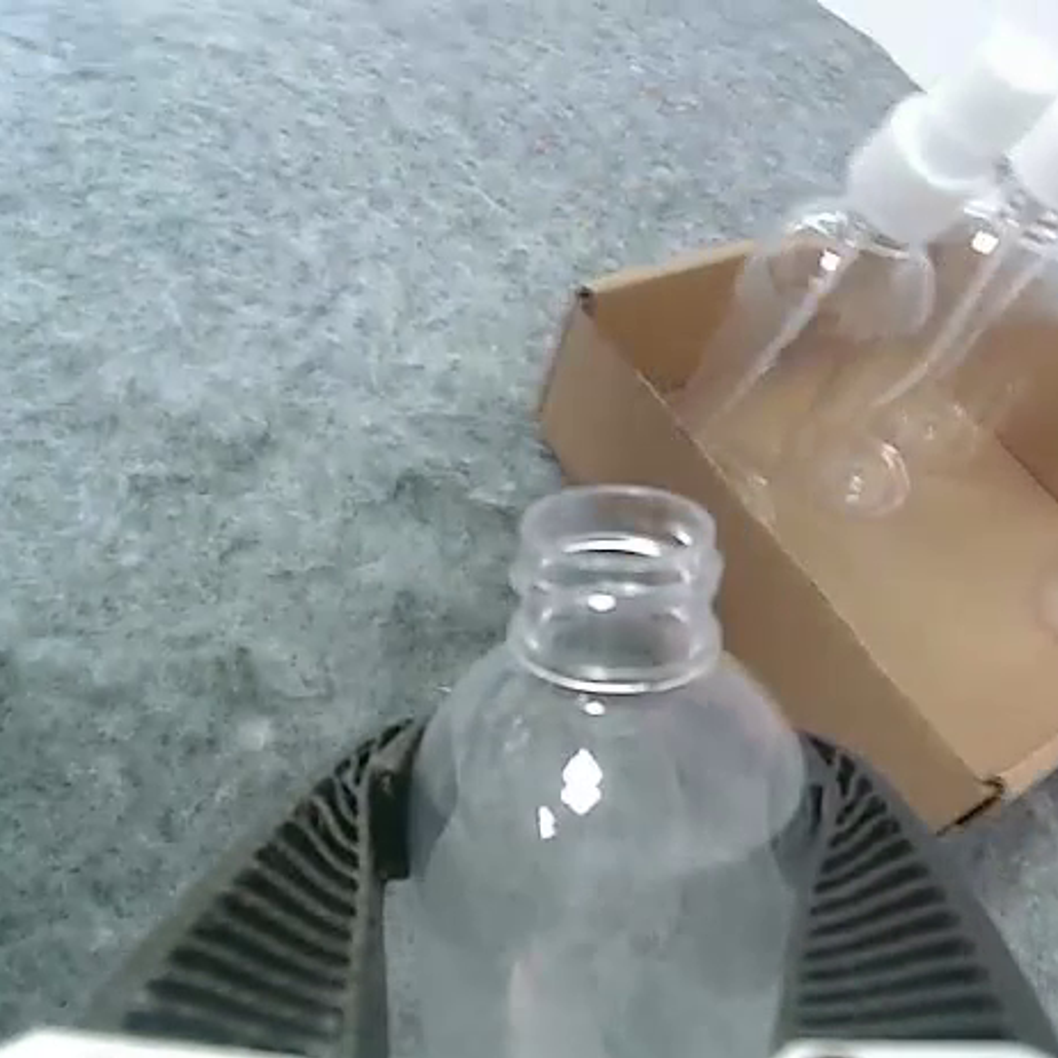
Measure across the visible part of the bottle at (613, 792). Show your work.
True size ~ 4.3 cm
Edges: (413, 792), (802, 792)
Size in the image = 802 - 413 = 389 px
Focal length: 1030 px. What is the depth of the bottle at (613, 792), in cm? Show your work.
Distance from the camera = focal length * true size / size in the image = 1030 * 4.3 / 389 = 11.4 cm
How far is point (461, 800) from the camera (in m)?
0.110
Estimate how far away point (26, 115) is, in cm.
30.6
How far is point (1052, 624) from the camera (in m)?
0.309
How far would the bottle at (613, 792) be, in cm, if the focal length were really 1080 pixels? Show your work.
Distance from the camera = focal length * true size / size in the image = 1080 * 4.3 / 389 = 11.9 cm
